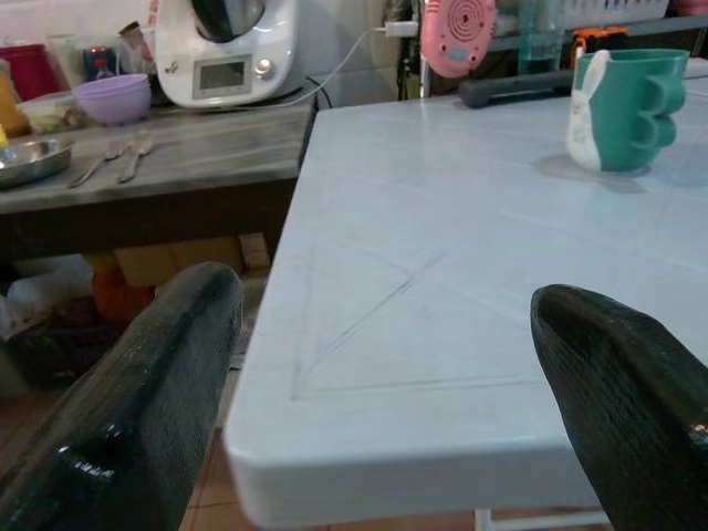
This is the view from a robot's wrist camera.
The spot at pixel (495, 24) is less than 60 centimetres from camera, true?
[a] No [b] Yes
[a] No

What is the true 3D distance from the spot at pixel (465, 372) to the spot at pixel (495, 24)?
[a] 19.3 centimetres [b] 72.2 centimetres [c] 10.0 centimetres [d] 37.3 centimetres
[b] 72.2 centimetres

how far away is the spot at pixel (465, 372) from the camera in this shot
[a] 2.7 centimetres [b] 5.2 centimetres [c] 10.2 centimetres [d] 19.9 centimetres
[d] 19.9 centimetres

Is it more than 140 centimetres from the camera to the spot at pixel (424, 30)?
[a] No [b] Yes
[a] No

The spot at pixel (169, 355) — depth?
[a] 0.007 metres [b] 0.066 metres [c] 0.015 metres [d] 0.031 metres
[b] 0.066 metres

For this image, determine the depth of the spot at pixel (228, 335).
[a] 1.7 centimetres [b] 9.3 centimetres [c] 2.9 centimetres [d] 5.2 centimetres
[b] 9.3 centimetres

